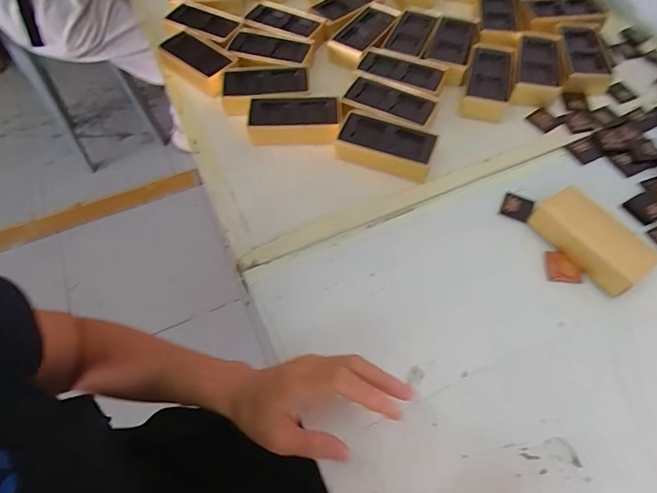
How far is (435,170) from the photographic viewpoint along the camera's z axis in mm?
528

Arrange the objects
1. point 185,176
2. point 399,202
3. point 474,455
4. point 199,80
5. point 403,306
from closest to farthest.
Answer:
1. point 474,455
2. point 403,306
3. point 399,202
4. point 199,80
5. point 185,176

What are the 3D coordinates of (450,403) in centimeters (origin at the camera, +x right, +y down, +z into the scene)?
(10.9, 14.1, 39.2)

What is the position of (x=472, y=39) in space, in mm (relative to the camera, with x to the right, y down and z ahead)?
(204, -294, 621)

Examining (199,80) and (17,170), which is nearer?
(199,80)

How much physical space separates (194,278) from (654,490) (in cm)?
120.5

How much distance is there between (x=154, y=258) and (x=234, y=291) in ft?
0.934

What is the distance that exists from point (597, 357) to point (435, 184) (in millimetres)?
244

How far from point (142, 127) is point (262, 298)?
1562 mm

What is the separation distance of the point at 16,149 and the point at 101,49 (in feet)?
2.683

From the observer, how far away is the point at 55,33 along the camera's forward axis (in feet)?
3.775

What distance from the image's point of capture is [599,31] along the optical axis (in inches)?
25.39

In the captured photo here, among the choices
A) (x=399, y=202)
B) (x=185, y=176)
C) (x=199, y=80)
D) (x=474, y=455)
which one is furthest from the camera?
(x=185, y=176)

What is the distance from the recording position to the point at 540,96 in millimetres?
578

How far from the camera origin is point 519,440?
37.4 cm

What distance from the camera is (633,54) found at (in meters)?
0.647

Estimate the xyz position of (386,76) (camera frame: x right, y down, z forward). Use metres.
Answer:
(0.078, -0.229, 0.590)

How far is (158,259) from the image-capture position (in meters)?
1.371

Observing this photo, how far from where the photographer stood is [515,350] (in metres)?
0.417

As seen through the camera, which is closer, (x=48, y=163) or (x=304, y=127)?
(x=304, y=127)

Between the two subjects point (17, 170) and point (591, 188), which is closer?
point (591, 188)

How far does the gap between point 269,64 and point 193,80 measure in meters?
0.111

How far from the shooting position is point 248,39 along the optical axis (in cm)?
65.1
